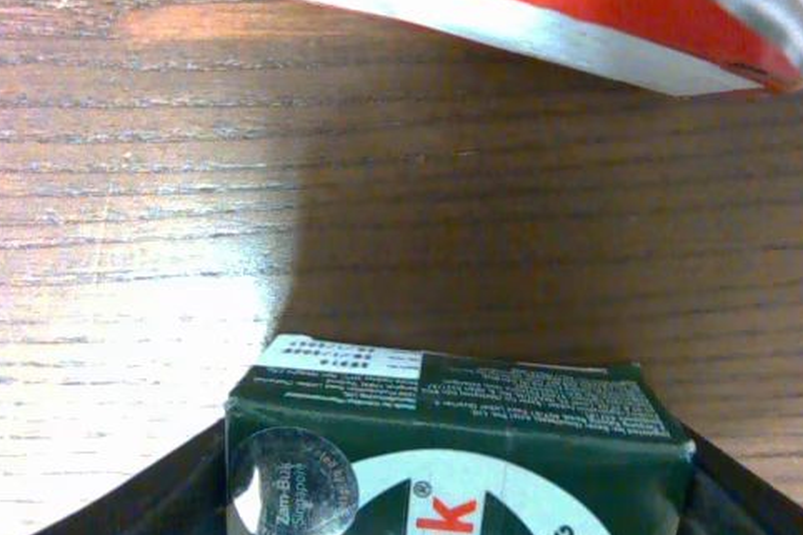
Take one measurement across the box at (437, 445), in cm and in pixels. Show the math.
Physical size: about 6.4 cm
Opposite edges: (227, 445), (693, 445)
Apparent size = 693 - 227 = 466 px
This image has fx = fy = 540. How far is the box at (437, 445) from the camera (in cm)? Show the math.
Distance from the camera = focal length * physical size / apparent size = 540 * 6.4 / 466 = 7.4 cm
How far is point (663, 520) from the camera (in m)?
0.075
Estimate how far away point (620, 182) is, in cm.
8.9
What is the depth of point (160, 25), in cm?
8.2
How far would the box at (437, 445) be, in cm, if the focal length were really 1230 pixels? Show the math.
Distance from the camera = focal length * physical size / apparent size = 1230 * 6.4 / 466 = 16.9 cm
